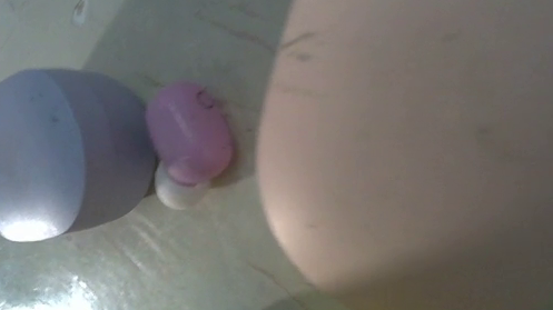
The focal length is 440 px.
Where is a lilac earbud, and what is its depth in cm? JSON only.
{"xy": [189, 131], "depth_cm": 8.7}
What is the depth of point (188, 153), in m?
0.09
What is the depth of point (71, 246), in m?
0.14
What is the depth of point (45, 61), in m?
0.14
